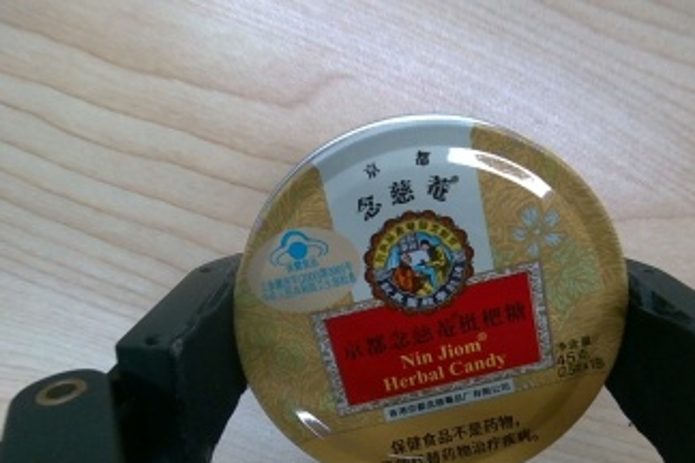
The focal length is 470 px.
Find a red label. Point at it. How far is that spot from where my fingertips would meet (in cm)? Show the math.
Where the fingertips would meet: at (420, 284), depth ≈ 11.2 cm
Red label: at (404, 352), depth ≈ 7.2 cm
Ahead = object depth - fingertip depth = 7.2 - 11.2 = -4.0 cm
Right of the fingertips ≈ -0.6 cm
Down from the fingertips ≈ 0.8 cm
Straight-line distance = sqrt(ahead^2 + right^2 + down^2) = sqrt((-4.0)^2 + (-0.6)^2 + 0.8^2) = 4.1 cm
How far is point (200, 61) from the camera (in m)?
0.120
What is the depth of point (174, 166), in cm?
12.4
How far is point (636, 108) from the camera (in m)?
0.124
